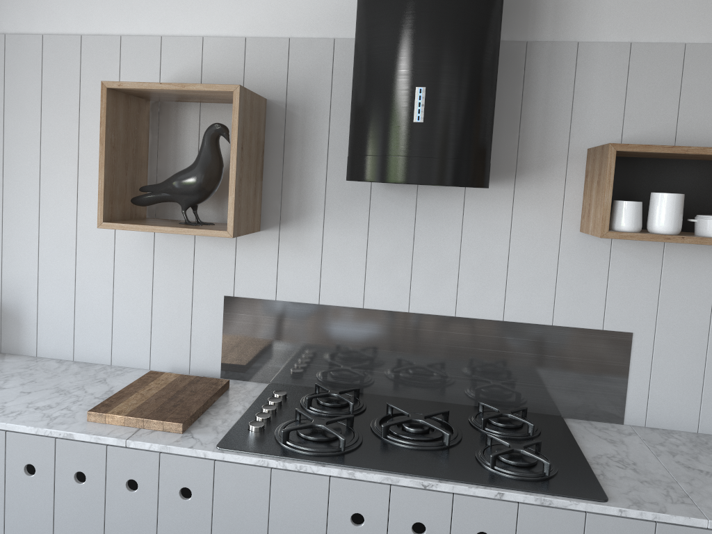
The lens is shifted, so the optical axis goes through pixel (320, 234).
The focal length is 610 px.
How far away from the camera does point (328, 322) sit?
2.11m

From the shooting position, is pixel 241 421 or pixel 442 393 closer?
pixel 241 421

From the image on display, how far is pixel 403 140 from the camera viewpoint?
1610 millimetres

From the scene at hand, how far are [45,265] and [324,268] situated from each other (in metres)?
1.05

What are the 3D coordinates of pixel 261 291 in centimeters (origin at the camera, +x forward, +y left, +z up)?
(214, 21, -20)

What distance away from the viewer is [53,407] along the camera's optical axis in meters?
1.84

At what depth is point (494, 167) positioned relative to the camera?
1.97 m

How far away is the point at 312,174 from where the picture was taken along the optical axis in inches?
81.9

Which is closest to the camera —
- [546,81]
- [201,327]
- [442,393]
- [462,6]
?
[462,6]

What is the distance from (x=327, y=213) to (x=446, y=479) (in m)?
0.93

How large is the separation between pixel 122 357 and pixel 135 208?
57cm

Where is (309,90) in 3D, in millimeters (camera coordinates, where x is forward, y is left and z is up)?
(2061, 38, 483)

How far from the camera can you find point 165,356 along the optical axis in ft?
7.30

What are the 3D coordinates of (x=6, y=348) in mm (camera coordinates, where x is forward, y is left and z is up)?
(2343, 1196, -434)

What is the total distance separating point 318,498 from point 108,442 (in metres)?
0.58

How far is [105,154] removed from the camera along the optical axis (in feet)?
6.22

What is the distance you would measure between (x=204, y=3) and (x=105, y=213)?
803 mm

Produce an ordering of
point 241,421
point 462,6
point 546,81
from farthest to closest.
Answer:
1. point 546,81
2. point 241,421
3. point 462,6

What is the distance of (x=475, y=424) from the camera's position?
1861mm

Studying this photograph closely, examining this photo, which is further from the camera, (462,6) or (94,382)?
(94,382)

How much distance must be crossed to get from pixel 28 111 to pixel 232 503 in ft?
5.15

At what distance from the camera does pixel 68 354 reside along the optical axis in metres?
2.30

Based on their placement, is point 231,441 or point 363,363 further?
point 363,363
